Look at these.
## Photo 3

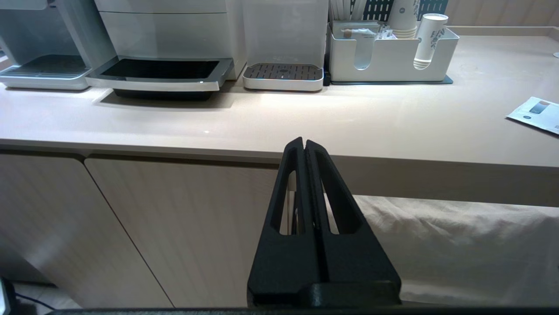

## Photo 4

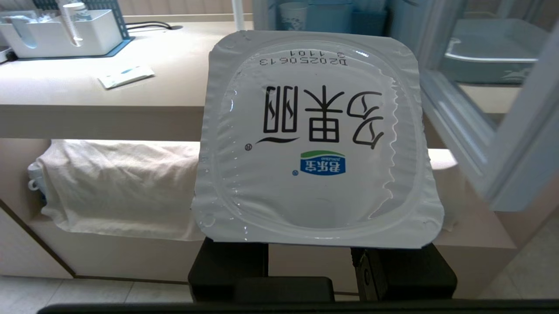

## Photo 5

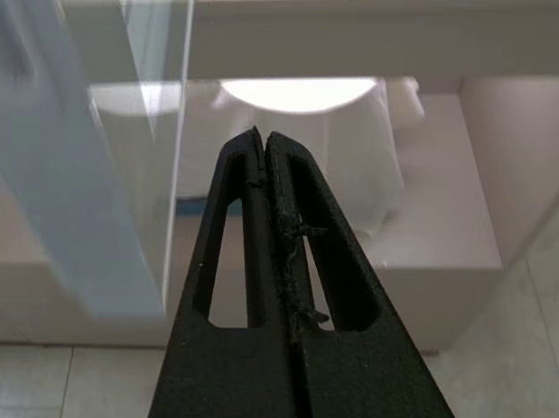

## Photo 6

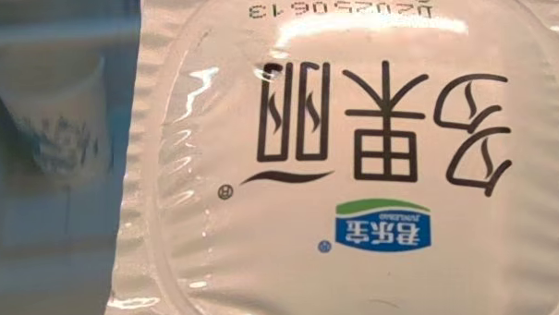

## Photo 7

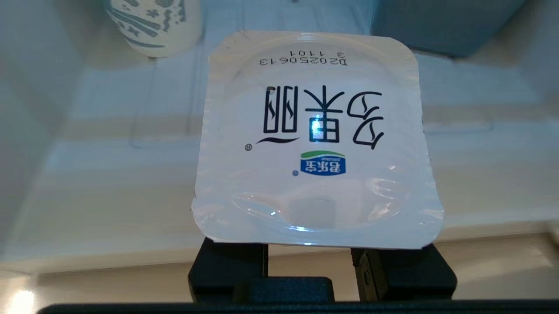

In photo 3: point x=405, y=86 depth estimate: 681 millimeters
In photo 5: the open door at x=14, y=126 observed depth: 167 millimeters
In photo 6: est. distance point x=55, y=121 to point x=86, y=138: 28 millimeters
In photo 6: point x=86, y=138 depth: 428 millimeters
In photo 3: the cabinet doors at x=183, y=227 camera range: 668 millimeters
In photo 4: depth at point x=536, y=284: 1190 millimeters
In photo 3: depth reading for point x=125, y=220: 678 millimeters
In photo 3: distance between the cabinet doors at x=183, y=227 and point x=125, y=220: 144 millimeters
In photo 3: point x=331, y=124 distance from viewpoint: 556 millimeters
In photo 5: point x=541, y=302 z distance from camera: 1316 millimeters
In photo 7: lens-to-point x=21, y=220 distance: 137 millimeters
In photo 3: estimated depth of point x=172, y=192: 585 millimeters
